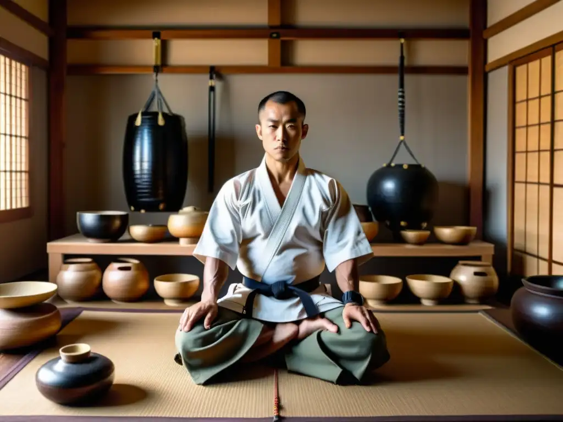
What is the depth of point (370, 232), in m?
4.039
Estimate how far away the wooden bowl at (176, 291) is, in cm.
368.9
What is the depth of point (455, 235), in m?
4.059
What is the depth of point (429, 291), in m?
3.713
